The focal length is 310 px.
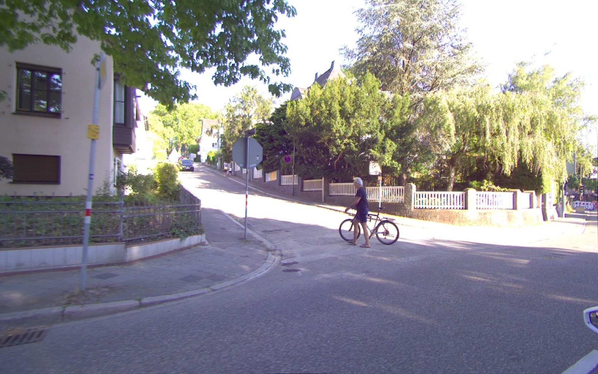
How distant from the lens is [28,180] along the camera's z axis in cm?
1128

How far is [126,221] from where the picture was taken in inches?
278

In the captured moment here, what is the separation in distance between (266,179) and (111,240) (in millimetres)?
23546

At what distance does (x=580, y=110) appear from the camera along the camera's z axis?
29.2m

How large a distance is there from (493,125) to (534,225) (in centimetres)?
536

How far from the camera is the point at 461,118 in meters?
14.6

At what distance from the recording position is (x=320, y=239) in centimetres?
898

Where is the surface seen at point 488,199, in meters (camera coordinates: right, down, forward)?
(9.31, 0.50, 15.27)

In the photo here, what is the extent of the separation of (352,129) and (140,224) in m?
13.9

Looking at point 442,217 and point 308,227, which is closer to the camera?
point 308,227

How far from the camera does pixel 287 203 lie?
17.6m

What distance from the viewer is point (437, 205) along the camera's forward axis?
50.5 feet

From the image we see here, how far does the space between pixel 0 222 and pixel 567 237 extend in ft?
52.2

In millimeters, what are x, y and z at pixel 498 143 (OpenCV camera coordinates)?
(9364, -2098, 14541)

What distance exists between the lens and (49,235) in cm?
568

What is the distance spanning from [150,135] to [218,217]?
4826 cm

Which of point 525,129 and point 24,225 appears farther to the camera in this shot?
point 525,129

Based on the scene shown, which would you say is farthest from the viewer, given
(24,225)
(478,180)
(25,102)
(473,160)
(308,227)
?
(473,160)

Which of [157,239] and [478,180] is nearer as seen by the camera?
[157,239]

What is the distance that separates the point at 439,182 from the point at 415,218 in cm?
1217

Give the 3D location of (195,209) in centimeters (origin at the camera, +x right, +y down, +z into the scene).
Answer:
(-298, 55, 860)

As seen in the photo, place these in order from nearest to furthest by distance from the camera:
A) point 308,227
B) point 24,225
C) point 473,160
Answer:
point 24,225 < point 308,227 < point 473,160

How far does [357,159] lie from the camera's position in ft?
57.6
